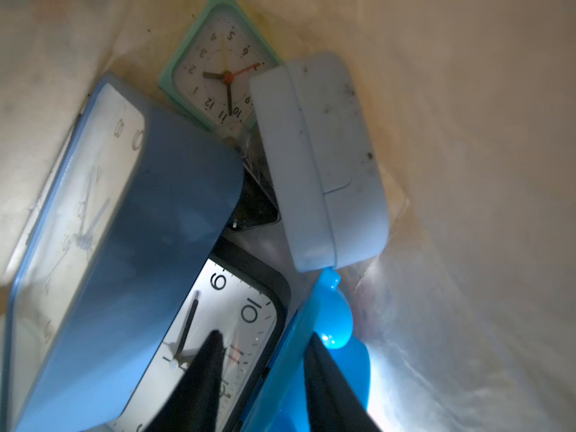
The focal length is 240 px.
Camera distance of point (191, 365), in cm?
roughly 7.3 centimetres
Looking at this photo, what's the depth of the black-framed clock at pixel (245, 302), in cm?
roughly 15.8 centimetres
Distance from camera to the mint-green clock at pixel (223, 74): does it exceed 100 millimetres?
yes
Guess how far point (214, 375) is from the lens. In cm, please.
roughly 7.7 centimetres
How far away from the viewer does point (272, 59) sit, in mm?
roughly 177 millimetres
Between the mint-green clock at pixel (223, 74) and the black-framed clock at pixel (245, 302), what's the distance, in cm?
roughly 15.3 centimetres
